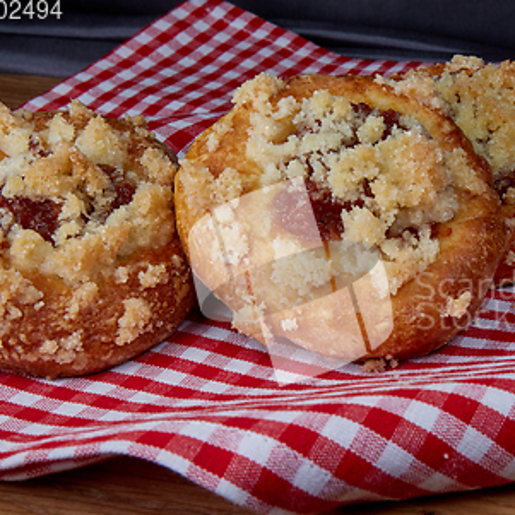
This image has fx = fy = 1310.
Prompt: Hey, how wide's the round pastry at pixel (339, 218)?
Response: 10.5 cm

